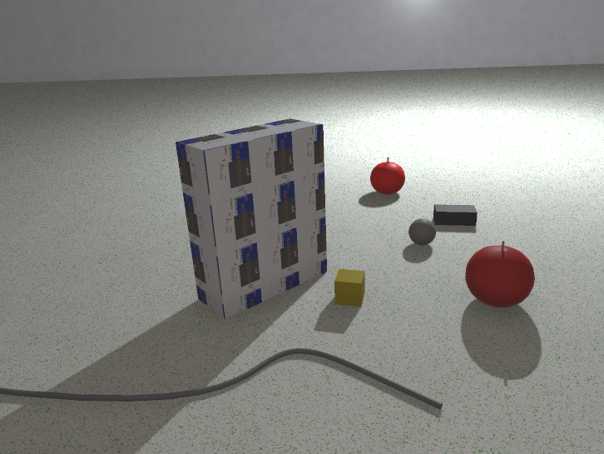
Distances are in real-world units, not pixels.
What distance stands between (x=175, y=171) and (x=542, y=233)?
2.647 ft

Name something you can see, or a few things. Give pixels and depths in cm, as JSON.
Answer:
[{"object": "ball", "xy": [422, 231], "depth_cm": 71.1}, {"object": "cube", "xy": [349, 287], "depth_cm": 57.8}, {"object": "box", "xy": [254, 212], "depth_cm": 55.7}]

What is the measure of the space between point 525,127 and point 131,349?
1296mm

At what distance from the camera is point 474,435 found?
402 mm

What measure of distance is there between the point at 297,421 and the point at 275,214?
24.3cm

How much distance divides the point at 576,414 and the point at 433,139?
1.016 m

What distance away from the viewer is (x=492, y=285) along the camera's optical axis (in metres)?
0.540

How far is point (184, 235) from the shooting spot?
0.807 m

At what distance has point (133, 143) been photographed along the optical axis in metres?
1.469

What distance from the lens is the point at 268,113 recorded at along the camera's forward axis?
6.041ft

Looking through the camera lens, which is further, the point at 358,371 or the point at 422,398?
the point at 358,371

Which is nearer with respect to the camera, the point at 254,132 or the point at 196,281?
the point at 254,132

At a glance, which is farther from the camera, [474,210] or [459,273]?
[474,210]

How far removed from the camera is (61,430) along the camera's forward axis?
42.4 centimetres

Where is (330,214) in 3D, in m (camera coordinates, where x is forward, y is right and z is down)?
(0.865, 0.051, -0.022)

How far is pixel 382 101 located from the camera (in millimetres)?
1987

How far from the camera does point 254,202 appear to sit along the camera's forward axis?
553 mm

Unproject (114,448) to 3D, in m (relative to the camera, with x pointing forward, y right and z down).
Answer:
(0.403, -0.156, 0.184)
